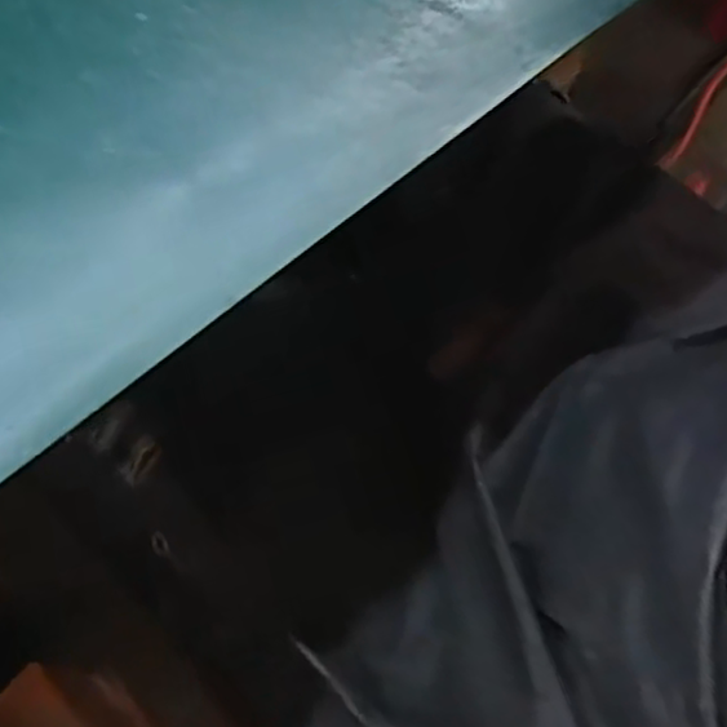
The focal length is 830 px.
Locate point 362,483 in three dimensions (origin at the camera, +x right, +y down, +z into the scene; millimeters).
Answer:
(-3, 58, 439)

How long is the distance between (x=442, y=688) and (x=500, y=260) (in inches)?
9.08

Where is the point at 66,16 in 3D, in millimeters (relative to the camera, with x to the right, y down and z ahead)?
(-112, -132, 287)

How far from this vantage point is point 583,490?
36.9 centimetres

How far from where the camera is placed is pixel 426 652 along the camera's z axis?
414 mm

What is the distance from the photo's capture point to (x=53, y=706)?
490mm

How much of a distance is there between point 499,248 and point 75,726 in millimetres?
371

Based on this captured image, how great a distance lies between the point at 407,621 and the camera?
1.377ft

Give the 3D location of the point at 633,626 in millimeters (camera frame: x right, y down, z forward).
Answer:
(91, 90, 333)

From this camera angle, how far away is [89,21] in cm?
28.8

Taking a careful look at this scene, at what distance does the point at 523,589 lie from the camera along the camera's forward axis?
363 millimetres

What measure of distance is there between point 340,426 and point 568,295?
13.6cm

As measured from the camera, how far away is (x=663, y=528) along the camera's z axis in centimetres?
33.7

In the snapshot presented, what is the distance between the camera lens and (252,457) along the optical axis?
1.449 ft

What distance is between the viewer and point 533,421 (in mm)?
408

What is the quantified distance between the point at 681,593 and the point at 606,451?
0.065 meters

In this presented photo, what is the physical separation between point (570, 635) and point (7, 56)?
1.000 ft
